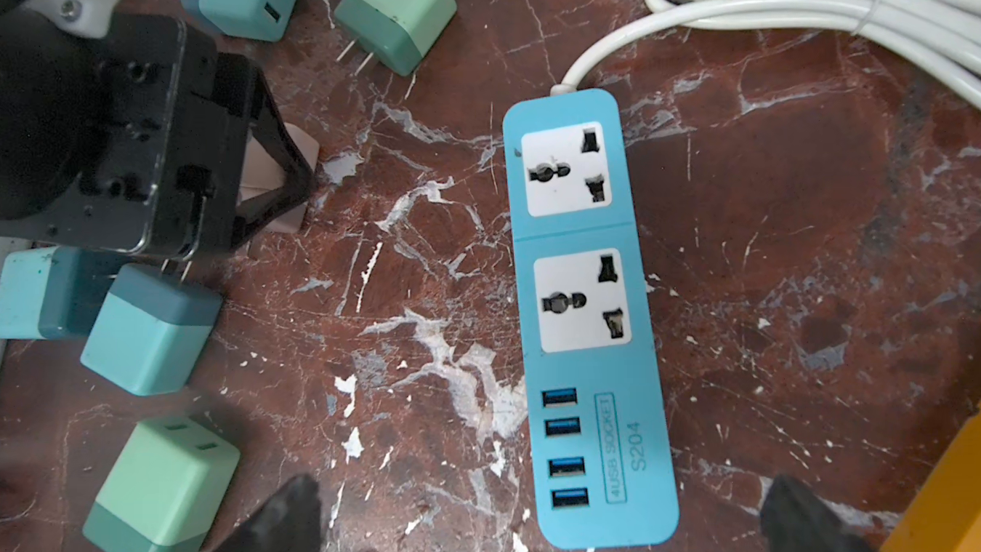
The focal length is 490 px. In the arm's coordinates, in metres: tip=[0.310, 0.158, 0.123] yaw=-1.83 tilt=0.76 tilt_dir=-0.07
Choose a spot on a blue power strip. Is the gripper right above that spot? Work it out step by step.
Blue power strip: at (600, 446)
Spot straight below the gripper: (580, 440)
Error right in the picture ≈ 0.007 m
Error up in the picture ≈ -0.001 m
Picture right, in the arm's axes = (cos(yaw), sin(yaw)) = (cos(-1.83), sin(-1.83)) = (-0.256, -0.967)
Picture up, in the arm's axes = (-sin(yaw), cos(yaw)) = (0.967, -0.256)
Move = error right × picture right + error up × picture up = 0.007 × (-0.256, -0.967) + (-0.001) × (0.967, -0.256) = (-0.003, -0.007) m
New position = tip + move = (0.310, 0.158) + (-0.003, -0.007) = (0.307, 0.151) m
Length of the move = √((-0.003)² + (-0.007)²) = 0.008 m
Lined up (within 0.02 m)? 0.008 < 0.02, so yes
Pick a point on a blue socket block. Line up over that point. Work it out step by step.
Blue socket block: at (155, 321)
Spot straight below the gripper: (580, 440)
Error right in the picture ≈ -0.190 m
Error up in the picture ≈ 0.040 m
Picture right, in the arm's axes = (cos(yaw), sin(yaw)) = (cos(-1.83), sin(-1.83)) = (-0.256, -0.967)
Picture up, in the arm's axes = (-sin(yaw), cos(yaw)) = (0.967, -0.256)
Move = error right × picture right + error up × picture up = -0.190 × (-0.256, -0.967) + 0.040 × (0.967, -0.256) = (0.087, 0.173) m
New position = tip + move = (0.310, 0.158) + (0.087, 0.173) = (0.397, 0.331) m
Length of the move = √(0.087² + 0.173²) = 0.194 m
Lined up already (within 0.02 m)? 0.194 ≥ 0.02, so no
